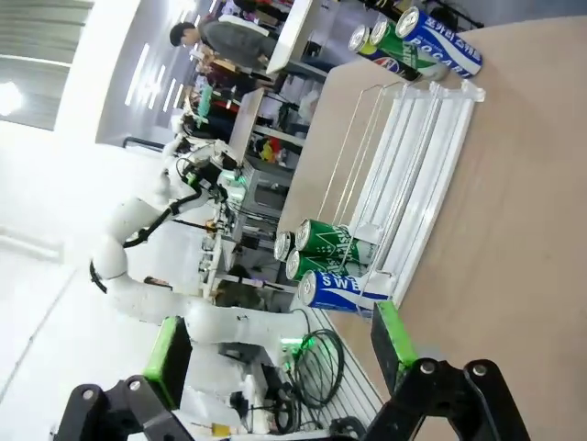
Question: Estimate the distance between the camera and the spot at pixel (8,197).
A) 12.33 m
B) 3.04 m
C) 6.12 m
Answer: B

Question: So how far away from us is the spot at pixel (68,321) in this picture?
A) 1.59 m
B) 2.72 m
Answer: B

Question: depth check: the spot at pixel (109,73) beyond the spot at pixel (570,115)?
A) No
B) Yes
Answer: B

Question: Where along the depth axis is the spot at pixel (486,331), counting from the camera?
A) 0.23 m
B) 0.32 m
Answer: B

